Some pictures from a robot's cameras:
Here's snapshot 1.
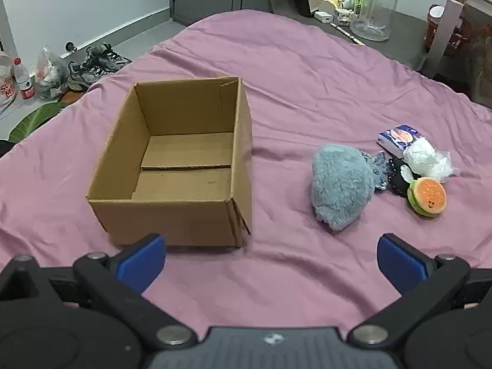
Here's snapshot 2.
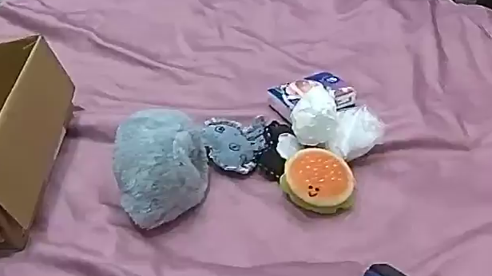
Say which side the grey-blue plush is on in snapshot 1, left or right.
right
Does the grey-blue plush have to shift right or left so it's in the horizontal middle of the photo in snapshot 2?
right
